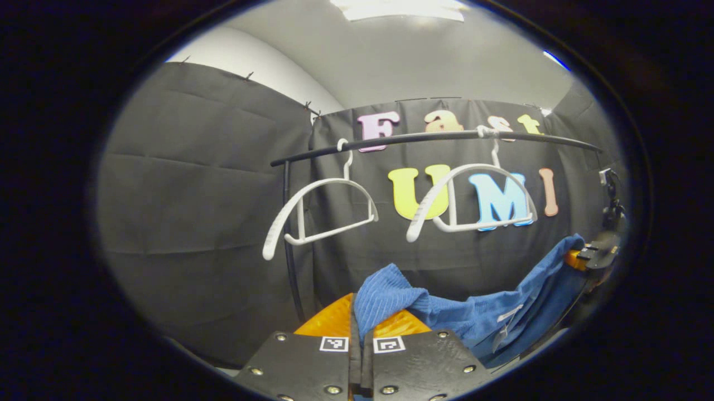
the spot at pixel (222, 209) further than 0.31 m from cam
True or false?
True.
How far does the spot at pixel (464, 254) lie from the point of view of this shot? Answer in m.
The camera is 0.660 m from the spot at pixel (464, 254).
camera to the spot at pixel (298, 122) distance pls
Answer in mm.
1149 mm or so.
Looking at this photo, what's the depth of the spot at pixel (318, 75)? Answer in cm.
About 178.6 cm from the camera.
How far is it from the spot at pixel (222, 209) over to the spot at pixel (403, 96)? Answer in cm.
Straight line: 281.7 cm.
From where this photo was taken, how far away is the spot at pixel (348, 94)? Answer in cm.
Looks like 231.2 cm.
